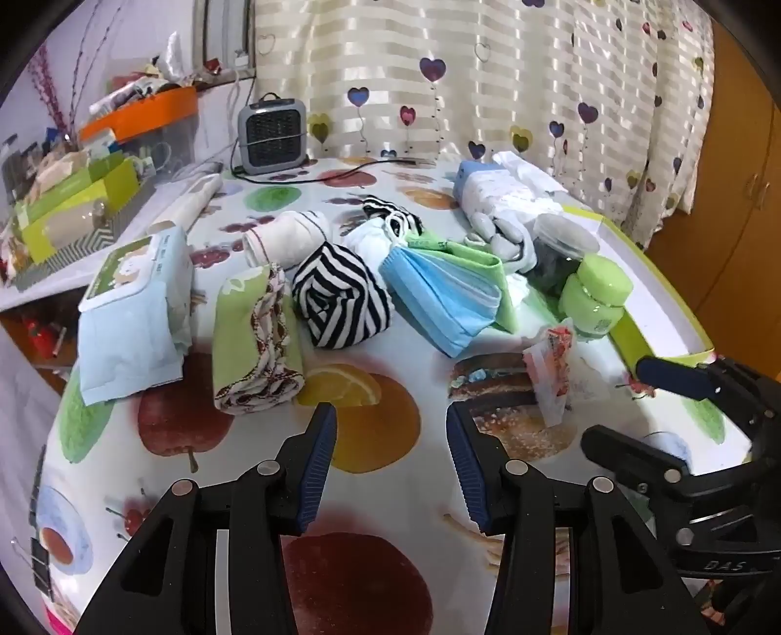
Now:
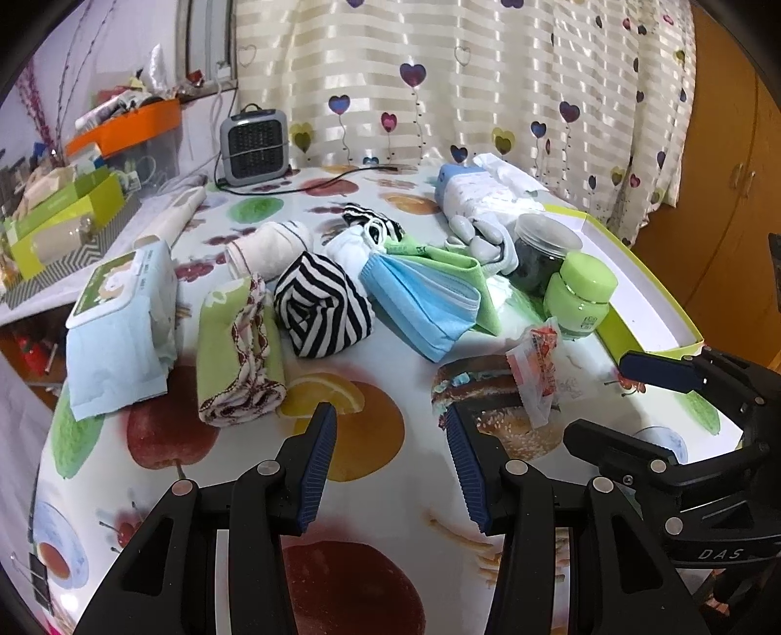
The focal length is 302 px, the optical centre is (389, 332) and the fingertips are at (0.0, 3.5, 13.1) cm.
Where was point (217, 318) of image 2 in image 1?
[235, 306]
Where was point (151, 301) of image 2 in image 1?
[167, 286]
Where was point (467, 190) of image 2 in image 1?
[487, 187]
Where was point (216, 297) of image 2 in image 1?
[234, 284]
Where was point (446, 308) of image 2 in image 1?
[467, 304]
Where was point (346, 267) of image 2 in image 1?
[366, 259]
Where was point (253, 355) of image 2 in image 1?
[272, 343]
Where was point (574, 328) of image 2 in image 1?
[589, 330]
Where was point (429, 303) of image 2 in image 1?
[450, 299]
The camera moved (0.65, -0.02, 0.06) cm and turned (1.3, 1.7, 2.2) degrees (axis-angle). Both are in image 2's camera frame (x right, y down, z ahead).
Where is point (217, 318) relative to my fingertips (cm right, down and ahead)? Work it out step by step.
Match in image 1: (235, 306)
Lens distortion: too large to triangulate
Estimated depth ~ 17.7 cm
Right of the camera ~ -11.5 cm
Down from the camera ~ -0.9 cm
From the fingertips = (right, down, depth) - fingertips = (-11.5, -0.9, 17.7) - (0.0, 3.5, 13.1) = (-11.5, -4.4, 4.6) cm
Would the fingertips close on that exact spot? no
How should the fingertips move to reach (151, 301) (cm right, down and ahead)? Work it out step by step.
Match in image 1: (167, 286)
Lens distortion: too large to triangulate
Estimated depth ~ 15.0 cm
Right of the camera ~ -15.5 cm
Down from the camera ~ -2.0 cm
From the fingertips = (right, down, depth) - fingertips = (-15.5, -2.0, 15.0) - (0.0, 3.5, 13.1) = (-15.5, -5.5, 1.9) cm
Would the fingertips close on that exact spot? no
